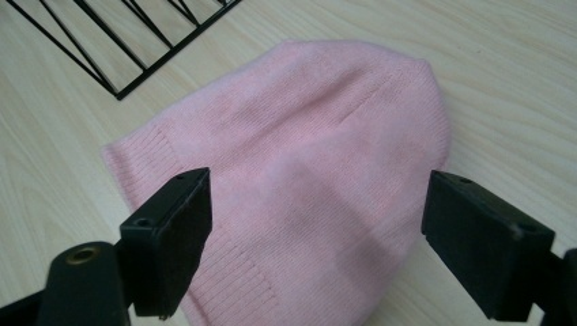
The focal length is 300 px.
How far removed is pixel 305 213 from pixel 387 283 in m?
0.06

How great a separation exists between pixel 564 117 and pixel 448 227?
0.589ft

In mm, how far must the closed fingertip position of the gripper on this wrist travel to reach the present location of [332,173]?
64

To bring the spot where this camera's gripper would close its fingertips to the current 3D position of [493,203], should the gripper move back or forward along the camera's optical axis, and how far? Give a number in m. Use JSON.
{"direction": "back", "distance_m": 0.039}

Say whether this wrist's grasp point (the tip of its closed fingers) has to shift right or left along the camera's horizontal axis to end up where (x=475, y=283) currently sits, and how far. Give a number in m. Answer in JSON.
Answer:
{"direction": "right", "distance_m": 0.039}

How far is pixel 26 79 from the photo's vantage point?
0.28m

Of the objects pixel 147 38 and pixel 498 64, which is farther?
pixel 147 38

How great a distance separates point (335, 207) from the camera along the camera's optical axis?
17.0 cm

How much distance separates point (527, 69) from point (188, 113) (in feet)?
0.79

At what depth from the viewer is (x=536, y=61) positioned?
0.683ft

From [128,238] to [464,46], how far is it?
9.93 inches

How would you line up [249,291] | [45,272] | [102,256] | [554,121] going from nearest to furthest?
[102,256]
[249,291]
[554,121]
[45,272]

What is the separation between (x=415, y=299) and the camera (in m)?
0.17

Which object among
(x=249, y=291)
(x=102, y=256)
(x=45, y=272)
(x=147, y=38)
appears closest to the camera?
(x=102, y=256)

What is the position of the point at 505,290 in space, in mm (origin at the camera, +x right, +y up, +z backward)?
(49, -29, -66)

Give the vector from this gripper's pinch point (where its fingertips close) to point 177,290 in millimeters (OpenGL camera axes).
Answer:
(-36, -25, 40)

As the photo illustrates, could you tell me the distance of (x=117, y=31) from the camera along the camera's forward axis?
28.4 cm

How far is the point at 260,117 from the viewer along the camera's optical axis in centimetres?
19.4

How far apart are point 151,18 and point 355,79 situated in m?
0.22

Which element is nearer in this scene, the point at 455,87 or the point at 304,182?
the point at 304,182

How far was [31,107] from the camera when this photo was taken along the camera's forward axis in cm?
27.1

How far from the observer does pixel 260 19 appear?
26.0cm

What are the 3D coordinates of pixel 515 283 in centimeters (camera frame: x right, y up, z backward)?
(5.0, -2.7, -6.5)

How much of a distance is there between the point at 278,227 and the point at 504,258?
122 mm

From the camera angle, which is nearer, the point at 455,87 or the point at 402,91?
the point at 402,91

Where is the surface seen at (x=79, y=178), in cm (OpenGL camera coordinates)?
(-16.8, -1.3, -23.7)

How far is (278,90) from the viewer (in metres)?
0.19
